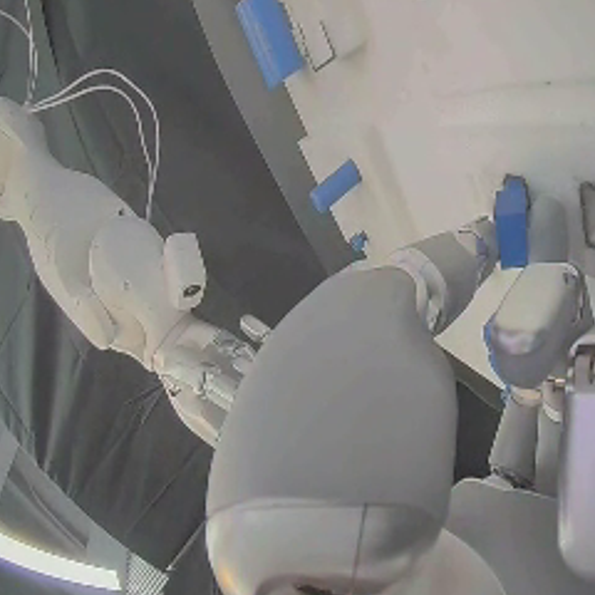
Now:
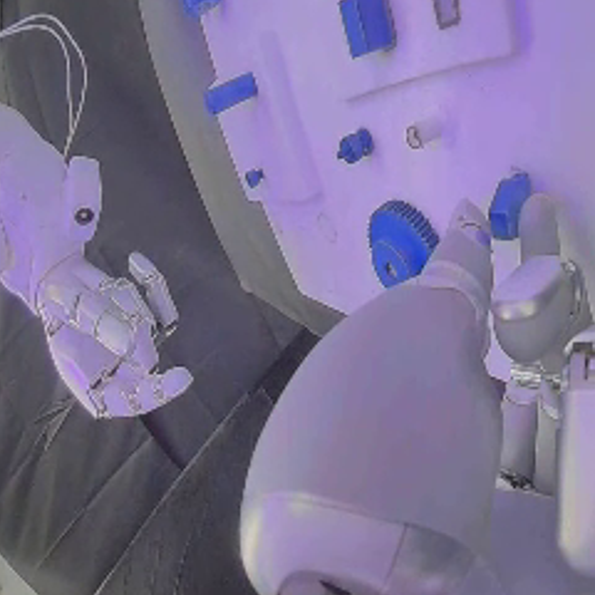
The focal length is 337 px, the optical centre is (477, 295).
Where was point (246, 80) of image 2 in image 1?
[349, 168]
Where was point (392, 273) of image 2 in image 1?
[512, 373]
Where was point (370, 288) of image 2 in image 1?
[479, 348]
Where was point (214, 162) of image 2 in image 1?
[300, 181]
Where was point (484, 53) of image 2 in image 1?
out of view
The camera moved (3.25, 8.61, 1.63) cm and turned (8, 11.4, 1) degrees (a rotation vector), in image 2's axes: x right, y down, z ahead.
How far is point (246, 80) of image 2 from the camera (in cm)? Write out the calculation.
Same point in image 1: (349, 168)
Lens distortion: too large to triangulate
Depth ≈ 19.2 cm
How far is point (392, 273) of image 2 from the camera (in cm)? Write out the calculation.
Same point in image 1: (512, 373)
Lens distortion: too large to triangulate
Depth ≈ 20.6 cm
